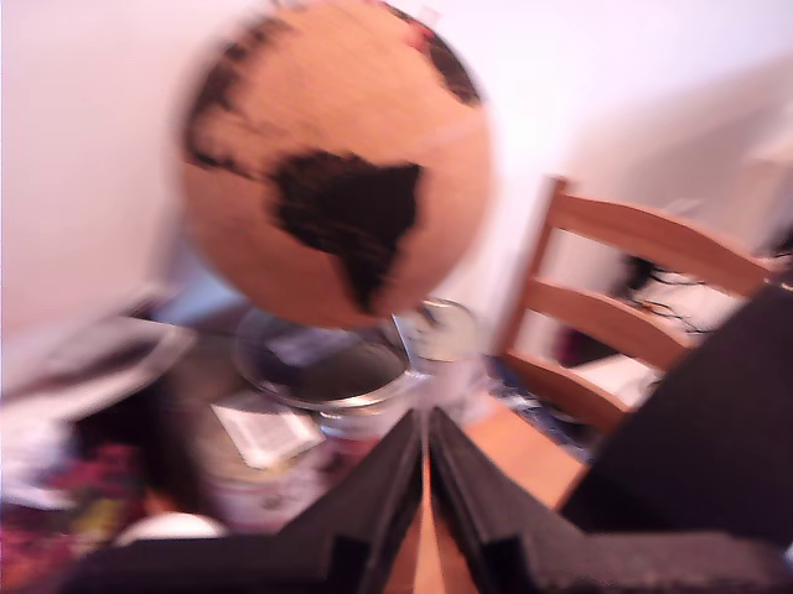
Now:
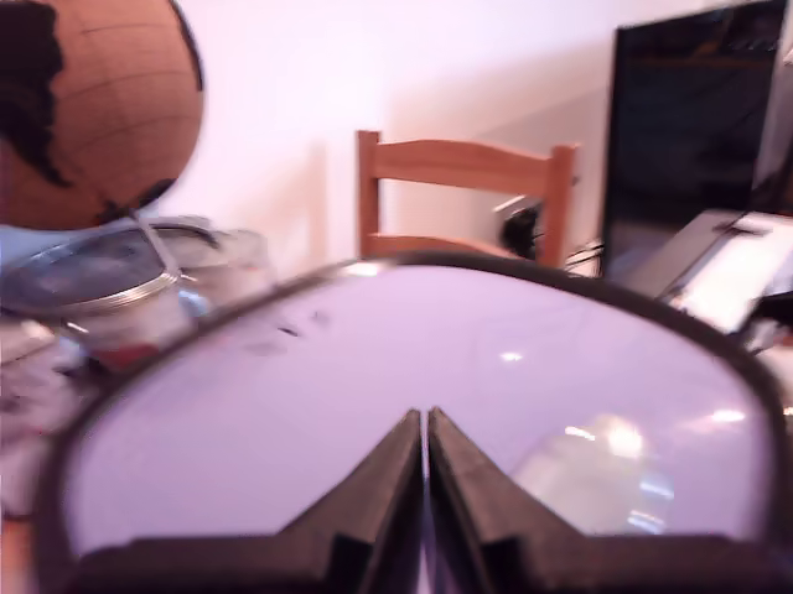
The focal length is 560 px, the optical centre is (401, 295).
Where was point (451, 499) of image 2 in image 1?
on the gripper
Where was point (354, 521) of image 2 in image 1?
on the gripper
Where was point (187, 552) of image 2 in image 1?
on the gripper
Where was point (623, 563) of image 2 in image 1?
on the gripper
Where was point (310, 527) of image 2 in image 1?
on the gripper
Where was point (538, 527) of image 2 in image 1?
on the gripper
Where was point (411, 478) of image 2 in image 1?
on the gripper
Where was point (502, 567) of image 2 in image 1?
on the gripper
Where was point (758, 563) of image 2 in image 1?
on the gripper
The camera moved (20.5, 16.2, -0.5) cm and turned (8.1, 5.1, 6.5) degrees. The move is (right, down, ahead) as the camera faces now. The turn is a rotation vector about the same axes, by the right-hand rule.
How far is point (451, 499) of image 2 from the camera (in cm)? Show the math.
Same point in image 1: it moves with the camera, so can't triangulate
Estimated depth: about 9.3 cm
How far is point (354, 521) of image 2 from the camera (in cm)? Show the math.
Same point in image 1: it moves with the camera, so can't triangulate
Estimated depth: about 8.3 cm
